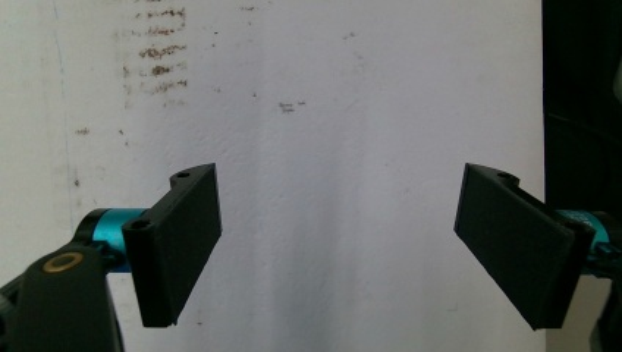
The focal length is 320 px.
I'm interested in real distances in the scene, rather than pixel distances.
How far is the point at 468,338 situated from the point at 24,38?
1.102ft

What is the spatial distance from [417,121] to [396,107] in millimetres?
15

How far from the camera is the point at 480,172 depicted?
10.1 centimetres

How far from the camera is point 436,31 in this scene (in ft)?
0.646

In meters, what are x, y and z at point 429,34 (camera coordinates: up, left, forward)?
(0.088, -0.073, 0.197)

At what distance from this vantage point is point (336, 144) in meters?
0.198

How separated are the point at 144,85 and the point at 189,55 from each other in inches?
1.34

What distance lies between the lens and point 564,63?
31.9 cm

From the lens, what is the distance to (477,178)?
0.337ft

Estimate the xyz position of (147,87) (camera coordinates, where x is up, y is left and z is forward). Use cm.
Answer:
(5.5, 10.1, 19.6)

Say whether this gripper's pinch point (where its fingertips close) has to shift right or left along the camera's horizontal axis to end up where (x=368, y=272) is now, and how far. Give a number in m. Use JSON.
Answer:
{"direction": "right", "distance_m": 0.027}

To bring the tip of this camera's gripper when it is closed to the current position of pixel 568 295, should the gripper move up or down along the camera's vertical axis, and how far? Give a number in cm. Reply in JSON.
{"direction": "down", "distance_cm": 2.0}

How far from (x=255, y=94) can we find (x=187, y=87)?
0.043 meters

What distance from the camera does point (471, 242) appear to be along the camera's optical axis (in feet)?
0.353

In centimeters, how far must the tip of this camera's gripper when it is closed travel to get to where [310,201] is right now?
8.6

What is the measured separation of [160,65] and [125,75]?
23 mm

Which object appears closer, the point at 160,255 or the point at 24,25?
the point at 160,255

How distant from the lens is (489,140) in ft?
0.654

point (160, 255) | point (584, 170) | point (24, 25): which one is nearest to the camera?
point (160, 255)

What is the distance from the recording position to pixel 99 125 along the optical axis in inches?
7.72

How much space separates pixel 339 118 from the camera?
19.7 centimetres

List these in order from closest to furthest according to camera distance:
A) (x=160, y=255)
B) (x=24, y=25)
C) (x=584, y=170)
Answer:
(x=160, y=255)
(x=24, y=25)
(x=584, y=170)

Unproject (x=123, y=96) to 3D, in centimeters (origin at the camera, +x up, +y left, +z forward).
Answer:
(5.0, 11.6, 19.6)

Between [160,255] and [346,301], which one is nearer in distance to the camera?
[160,255]

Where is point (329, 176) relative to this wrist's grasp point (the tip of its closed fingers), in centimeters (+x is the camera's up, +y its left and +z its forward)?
(0.7, -0.2, 8.5)

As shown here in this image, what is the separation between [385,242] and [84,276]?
0.551 feet
